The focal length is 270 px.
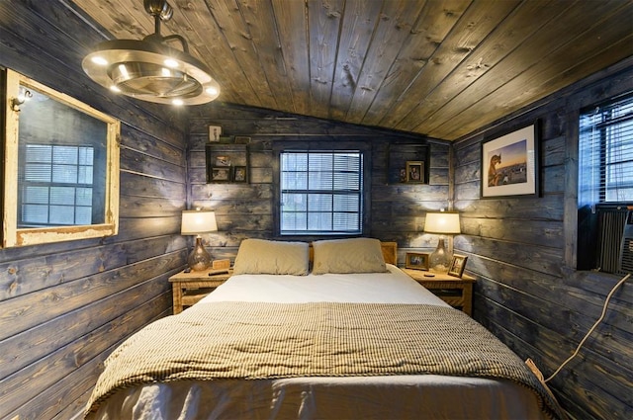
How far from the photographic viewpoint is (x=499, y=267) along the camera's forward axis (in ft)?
7.61

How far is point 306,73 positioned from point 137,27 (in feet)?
3.68

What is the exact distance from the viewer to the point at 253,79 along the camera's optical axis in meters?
2.29

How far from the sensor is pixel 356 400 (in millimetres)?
1014

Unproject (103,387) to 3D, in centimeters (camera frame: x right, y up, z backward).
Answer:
(-81, -68, -105)

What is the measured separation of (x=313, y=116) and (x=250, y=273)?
1.80 metres

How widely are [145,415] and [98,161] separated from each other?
59.2 inches

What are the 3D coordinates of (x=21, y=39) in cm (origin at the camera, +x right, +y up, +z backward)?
(-138, 80, -128)

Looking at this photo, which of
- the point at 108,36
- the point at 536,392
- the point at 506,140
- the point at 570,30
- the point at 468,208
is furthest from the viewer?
the point at 468,208

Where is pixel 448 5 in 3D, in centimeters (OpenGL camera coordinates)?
(57, 88, -118)

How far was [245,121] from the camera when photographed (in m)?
3.08

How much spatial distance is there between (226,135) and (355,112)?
1.45 metres

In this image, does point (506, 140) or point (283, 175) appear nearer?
point (506, 140)

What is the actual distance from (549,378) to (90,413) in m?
2.51

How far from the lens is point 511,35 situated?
50.8 inches

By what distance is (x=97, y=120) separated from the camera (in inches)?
68.1

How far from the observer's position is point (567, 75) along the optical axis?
1.59 metres

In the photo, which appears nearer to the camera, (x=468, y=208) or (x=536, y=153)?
(x=536, y=153)

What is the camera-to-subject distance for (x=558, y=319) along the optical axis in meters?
1.75

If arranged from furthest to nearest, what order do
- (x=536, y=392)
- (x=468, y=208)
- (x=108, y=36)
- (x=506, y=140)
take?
(x=468, y=208), (x=506, y=140), (x=108, y=36), (x=536, y=392)

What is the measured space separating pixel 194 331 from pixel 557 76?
2.43 meters

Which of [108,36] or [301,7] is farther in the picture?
[108,36]

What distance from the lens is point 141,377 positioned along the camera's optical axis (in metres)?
1.03
